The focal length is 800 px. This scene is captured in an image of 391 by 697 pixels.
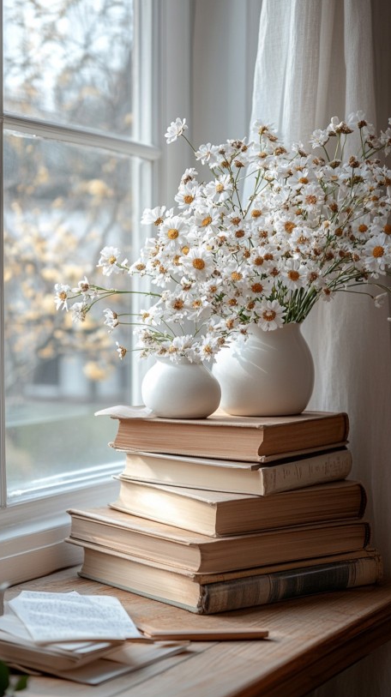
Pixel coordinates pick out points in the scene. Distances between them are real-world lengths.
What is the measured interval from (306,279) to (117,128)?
0.52 m

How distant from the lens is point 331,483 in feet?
3.95

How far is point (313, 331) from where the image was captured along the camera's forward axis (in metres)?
1.36

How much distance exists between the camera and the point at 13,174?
1.25 m

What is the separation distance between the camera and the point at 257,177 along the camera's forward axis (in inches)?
46.8

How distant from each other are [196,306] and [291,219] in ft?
0.62

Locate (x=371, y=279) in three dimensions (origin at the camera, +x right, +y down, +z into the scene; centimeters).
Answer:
(29, -11, 133)

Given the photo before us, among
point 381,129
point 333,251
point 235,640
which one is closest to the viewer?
point 235,640

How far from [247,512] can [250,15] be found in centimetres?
91

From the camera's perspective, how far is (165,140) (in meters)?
1.49

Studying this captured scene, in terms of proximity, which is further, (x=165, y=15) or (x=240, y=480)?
(x=165, y=15)

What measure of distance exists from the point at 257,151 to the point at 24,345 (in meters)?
0.47

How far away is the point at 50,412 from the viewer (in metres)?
1.33

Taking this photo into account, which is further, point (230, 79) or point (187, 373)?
point (230, 79)

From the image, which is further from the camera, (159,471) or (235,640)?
(159,471)

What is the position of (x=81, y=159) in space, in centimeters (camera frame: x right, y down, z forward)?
(-19, -32, 137)

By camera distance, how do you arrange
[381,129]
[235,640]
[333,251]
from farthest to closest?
[381,129]
[333,251]
[235,640]

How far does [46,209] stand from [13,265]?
0.39 ft

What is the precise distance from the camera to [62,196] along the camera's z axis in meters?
1.34

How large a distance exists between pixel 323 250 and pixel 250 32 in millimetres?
551

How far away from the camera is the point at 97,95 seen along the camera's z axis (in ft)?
4.58

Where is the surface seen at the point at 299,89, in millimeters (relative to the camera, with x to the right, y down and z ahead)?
(170, -424, 1316)

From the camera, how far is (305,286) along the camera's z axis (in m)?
1.21
